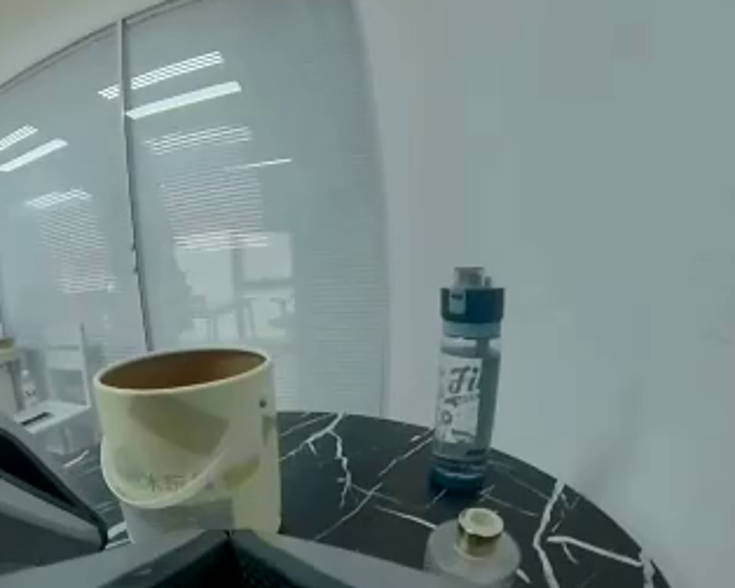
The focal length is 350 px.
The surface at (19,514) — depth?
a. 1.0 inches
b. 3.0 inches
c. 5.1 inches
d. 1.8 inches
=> b
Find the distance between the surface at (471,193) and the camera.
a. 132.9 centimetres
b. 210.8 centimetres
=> a
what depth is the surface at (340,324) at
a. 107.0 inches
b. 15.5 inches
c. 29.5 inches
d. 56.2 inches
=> d
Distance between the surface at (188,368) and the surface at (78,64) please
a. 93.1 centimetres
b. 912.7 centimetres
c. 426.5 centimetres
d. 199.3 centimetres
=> d
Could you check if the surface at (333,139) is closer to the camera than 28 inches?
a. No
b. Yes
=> a
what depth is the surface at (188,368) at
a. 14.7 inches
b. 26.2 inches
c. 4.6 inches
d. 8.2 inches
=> a
